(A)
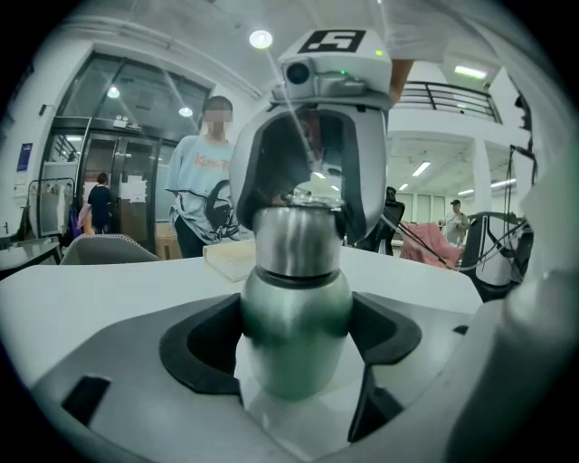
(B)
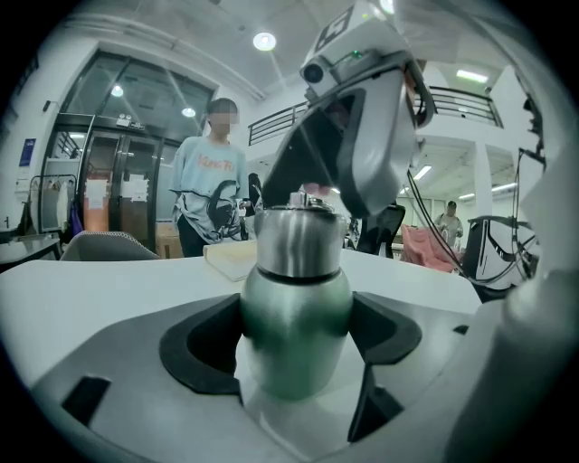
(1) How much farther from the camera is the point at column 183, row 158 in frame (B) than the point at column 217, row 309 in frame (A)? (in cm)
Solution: 52.4
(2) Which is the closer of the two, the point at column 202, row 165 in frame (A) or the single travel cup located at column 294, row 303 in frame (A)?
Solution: single travel cup located at column 294, row 303 in frame (A)
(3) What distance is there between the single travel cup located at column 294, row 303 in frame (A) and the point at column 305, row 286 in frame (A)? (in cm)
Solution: 1.0
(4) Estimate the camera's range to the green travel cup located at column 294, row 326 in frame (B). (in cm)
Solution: 6.5
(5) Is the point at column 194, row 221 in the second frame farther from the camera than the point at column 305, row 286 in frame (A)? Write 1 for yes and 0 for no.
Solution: 1
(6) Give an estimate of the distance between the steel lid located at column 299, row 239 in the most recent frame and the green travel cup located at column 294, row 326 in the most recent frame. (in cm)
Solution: 4.7
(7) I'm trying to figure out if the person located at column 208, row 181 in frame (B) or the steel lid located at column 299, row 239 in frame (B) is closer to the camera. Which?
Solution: steel lid
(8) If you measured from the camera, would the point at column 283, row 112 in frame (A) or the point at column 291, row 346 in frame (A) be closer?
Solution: point at column 291, row 346 in frame (A)
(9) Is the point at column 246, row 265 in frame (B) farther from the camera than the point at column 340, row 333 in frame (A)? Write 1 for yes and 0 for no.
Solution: 1
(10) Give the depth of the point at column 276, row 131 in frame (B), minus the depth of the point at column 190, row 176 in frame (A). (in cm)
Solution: 245.1
